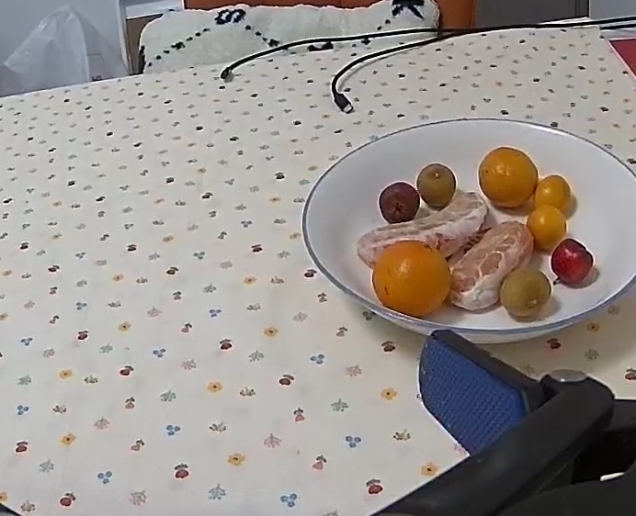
[request] I need to know if the desk seen at (132, 225) is closer than 30 cm to the camera.
[A] No
[B] Yes
[reply] A
[request] I need to know if the plate seen at (629, 197) is closer than 51 cm to the camera.
[A] No
[B] Yes
[reply] B
[request] I need to know if the point at (240, 196) is closer than 60 cm to the camera.
[A] No
[B] Yes
[reply] B
[request] I need to know if the point at (300, 491) is closer than 60 cm to the camera.
[A] No
[B] Yes
[reply] B
[request] I need to know if the point at (510, 179) is closer than 20 cm to the camera.
[A] No
[B] Yes
[reply] A
